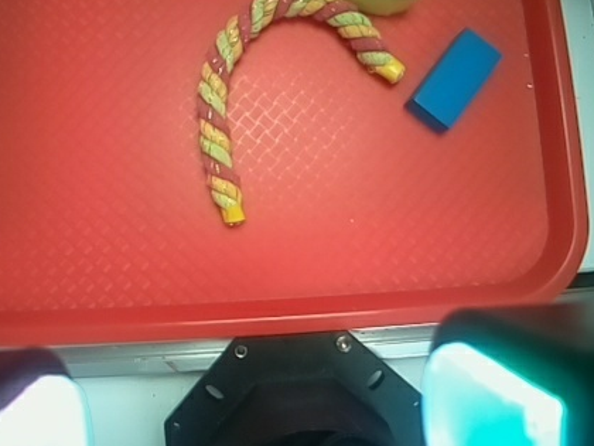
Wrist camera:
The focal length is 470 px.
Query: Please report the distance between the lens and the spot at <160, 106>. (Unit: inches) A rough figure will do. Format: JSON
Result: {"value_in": 11}
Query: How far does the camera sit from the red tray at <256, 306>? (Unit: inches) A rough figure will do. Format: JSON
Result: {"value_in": 11}
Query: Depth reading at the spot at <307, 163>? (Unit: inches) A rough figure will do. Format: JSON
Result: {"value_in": 11}
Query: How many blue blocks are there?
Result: There is one blue block.
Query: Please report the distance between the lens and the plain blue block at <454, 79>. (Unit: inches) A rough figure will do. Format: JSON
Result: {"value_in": 11}
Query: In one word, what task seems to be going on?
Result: Picking
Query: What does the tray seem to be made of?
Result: The tray seems to be made of textured plastic.
